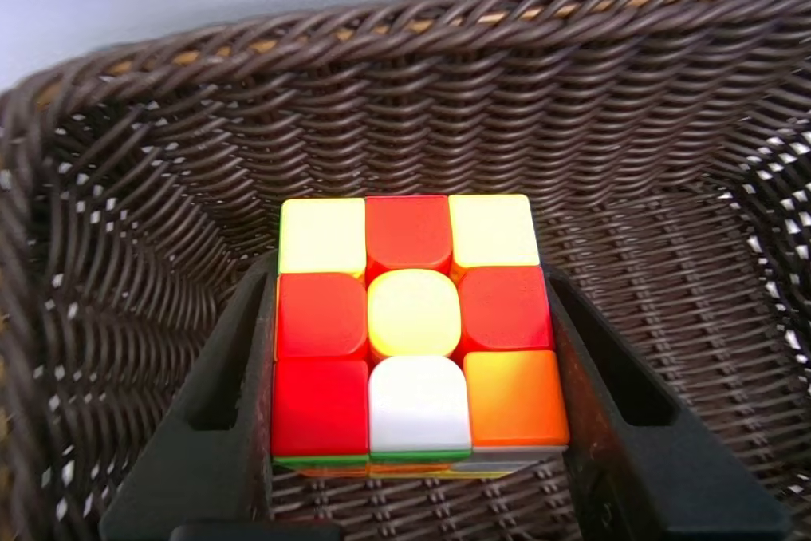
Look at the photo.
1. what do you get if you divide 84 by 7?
84 divided by 7 is 12.
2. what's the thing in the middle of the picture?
It's a scrambled Rubik's-style puzzle cube.
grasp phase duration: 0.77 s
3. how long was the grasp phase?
0.77 s
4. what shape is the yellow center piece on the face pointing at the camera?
a square with rounded corners
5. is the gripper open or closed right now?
partly open, fingers around the puzzle
6. Estimate the camera's range to the cube at (412, 328). Round it.
11 centimeters
7. Hey, how wide's the cube at (412, 328)? Round it.
2 centimeters
